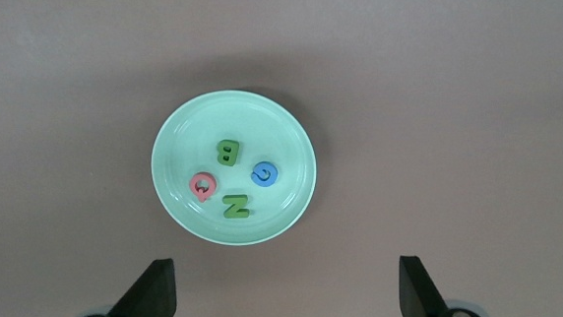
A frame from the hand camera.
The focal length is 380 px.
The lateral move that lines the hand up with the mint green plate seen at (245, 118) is 68 mm to the left.
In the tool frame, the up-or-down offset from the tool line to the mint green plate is 33 mm up.
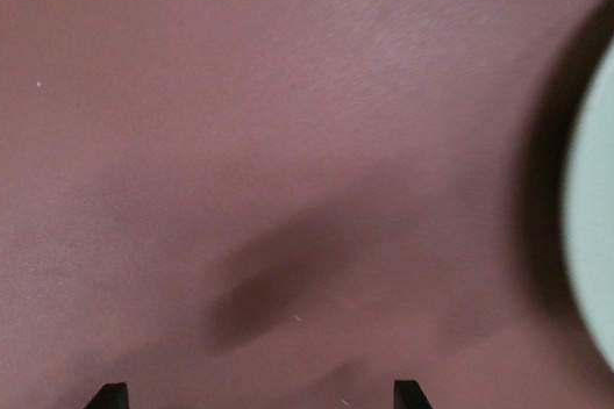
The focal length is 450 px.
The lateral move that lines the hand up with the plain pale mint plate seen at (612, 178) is 127 mm to the right.
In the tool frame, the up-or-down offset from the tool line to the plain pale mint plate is 77 mm up.
